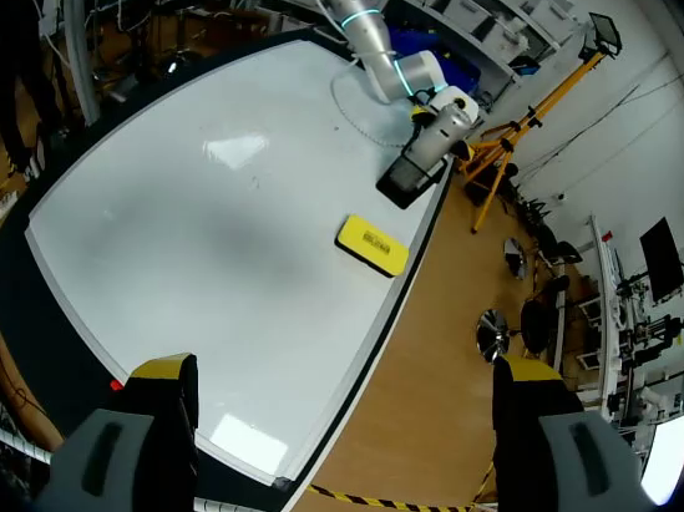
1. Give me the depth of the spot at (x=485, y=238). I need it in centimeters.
178.9 cm
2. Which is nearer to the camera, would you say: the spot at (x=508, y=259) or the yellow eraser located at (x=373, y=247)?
the yellow eraser located at (x=373, y=247)
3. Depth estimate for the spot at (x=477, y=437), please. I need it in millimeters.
1168 mm
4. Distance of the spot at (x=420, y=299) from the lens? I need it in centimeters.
137.6 cm
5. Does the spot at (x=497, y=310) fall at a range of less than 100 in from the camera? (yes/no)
yes
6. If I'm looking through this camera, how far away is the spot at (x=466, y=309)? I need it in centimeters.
147.2 cm
